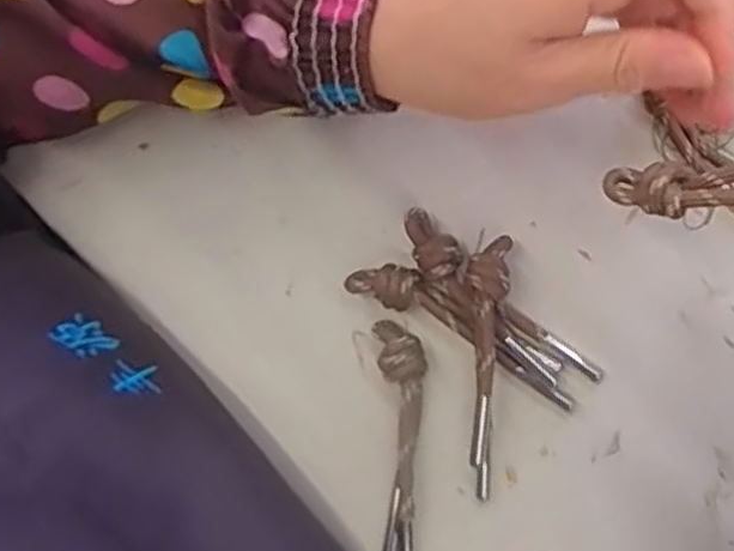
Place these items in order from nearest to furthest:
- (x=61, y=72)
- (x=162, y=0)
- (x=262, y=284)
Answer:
(x=162, y=0) → (x=61, y=72) → (x=262, y=284)

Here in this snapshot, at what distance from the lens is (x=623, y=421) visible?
0.945 ft

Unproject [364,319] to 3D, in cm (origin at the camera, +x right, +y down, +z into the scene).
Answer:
(0.1, 1.5, 31.8)

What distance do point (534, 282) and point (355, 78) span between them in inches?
4.15

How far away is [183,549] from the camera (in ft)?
0.894

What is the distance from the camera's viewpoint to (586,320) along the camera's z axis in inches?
11.67

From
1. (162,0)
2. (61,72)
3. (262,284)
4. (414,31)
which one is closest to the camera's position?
(414,31)

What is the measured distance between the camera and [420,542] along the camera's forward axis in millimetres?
299

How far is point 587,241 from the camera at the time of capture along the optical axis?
0.298 m

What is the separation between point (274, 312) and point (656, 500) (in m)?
0.157

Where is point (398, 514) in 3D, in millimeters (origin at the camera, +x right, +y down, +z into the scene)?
(14, 80, 297)

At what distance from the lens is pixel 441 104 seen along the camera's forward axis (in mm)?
248

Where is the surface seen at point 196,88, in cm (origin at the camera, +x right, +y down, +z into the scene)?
(-5.8, -6.8, 30.3)

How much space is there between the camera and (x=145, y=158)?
1.162ft

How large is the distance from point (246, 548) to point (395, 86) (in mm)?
148

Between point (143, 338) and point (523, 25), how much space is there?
0.580ft

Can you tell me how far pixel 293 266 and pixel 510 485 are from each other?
0.115 meters

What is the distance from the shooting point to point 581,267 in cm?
29.8

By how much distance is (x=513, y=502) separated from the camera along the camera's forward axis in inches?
11.58

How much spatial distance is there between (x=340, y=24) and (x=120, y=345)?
0.136 m

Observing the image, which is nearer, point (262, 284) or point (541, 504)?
point (541, 504)

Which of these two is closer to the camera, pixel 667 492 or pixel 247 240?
pixel 667 492

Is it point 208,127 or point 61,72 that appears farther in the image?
point 208,127
